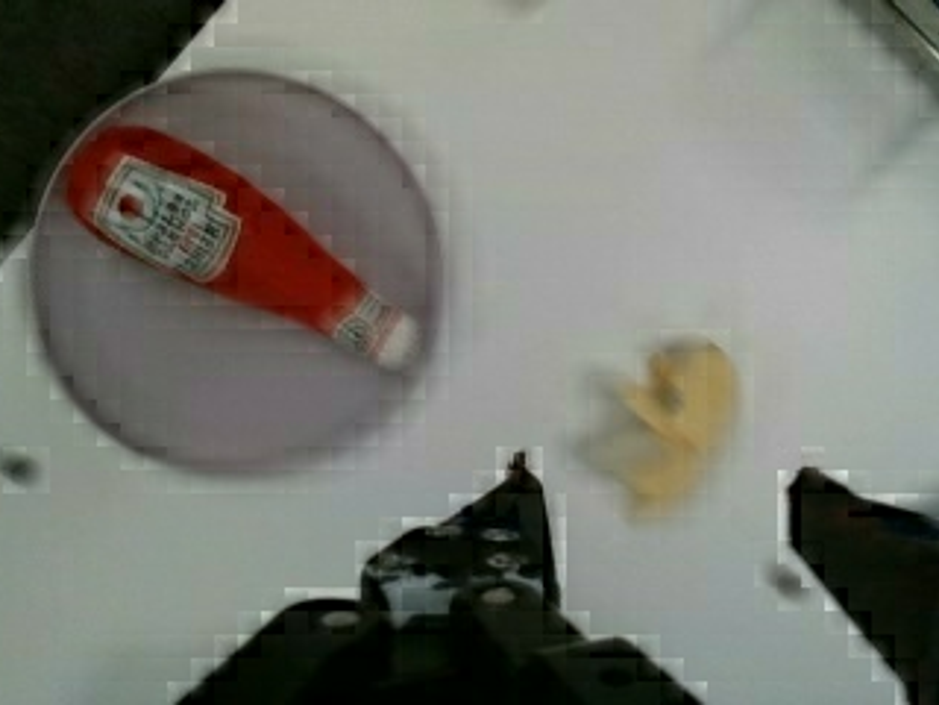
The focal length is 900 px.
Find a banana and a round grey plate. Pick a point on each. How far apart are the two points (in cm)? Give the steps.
Banana: pixel (670, 421), depth ≈ 56.6 cm
Round grey plate: pixel (142, 398), depth ≈ 55.9 cm
Difference across the image ≈ 32.7 cm
Depth difference = 56.6 − 55.9 = 0.7 cm
Distance = √(difference across the image² + depth difference²) = √(32.7² + 0.7²) = 32.7 cm
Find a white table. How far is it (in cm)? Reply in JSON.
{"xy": [802, 221], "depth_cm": 57.1}
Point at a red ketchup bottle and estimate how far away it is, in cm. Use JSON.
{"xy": [236, 265], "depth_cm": 52.2}
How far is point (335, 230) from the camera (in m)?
0.551
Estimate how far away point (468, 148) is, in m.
0.564
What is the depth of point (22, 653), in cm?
56.0
